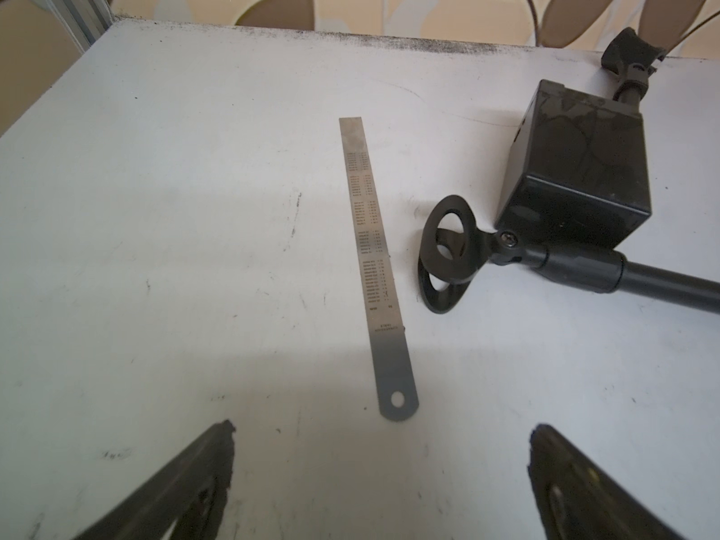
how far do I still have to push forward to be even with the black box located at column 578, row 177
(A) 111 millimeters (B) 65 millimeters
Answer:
A
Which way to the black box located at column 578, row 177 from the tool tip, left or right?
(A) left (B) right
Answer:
B
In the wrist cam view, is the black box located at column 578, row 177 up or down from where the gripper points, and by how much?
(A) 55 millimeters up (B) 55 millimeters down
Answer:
A
